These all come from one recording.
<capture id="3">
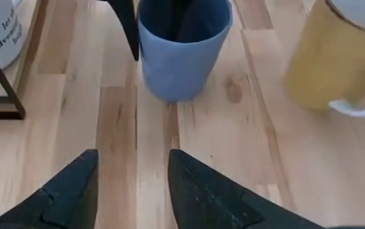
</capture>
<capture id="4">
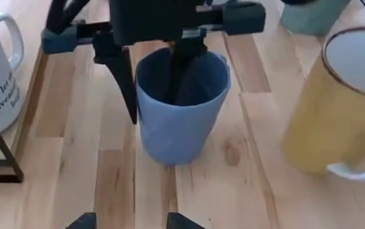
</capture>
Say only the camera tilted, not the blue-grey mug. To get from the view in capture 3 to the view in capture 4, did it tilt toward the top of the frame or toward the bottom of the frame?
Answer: toward the top of the frame
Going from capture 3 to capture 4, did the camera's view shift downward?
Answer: no
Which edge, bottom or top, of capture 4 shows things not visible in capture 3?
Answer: top
